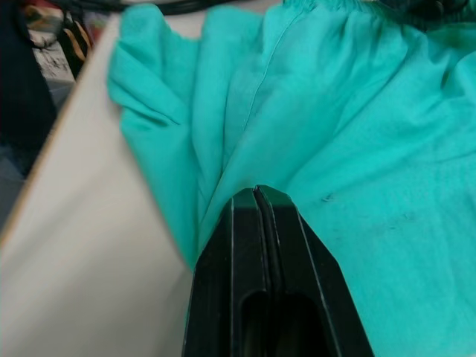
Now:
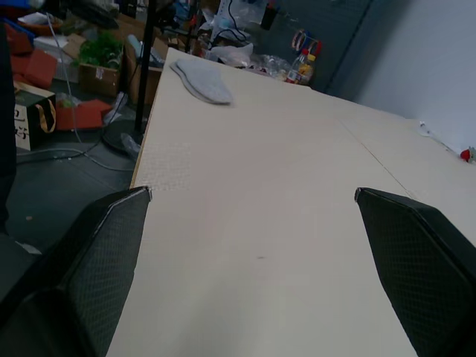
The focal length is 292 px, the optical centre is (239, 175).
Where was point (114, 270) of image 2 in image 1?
on the gripper
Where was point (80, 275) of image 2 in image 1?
on the gripper
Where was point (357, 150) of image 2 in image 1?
out of view
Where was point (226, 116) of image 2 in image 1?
out of view
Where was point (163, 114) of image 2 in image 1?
out of view
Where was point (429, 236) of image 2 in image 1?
on the gripper
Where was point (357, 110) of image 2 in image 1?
out of view
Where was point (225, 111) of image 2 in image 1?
out of view
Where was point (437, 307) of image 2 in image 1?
on the gripper
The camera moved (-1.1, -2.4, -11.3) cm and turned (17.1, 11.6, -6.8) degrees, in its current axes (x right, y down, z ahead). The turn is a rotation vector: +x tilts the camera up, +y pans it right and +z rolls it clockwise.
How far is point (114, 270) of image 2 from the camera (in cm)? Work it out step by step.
Match in image 1: it moves with the camera, so can't triangulate
Depth ≈ 7.1 cm
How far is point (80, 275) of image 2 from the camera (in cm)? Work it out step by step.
Match in image 1: it moves with the camera, so can't triangulate
Depth ≈ 5.7 cm
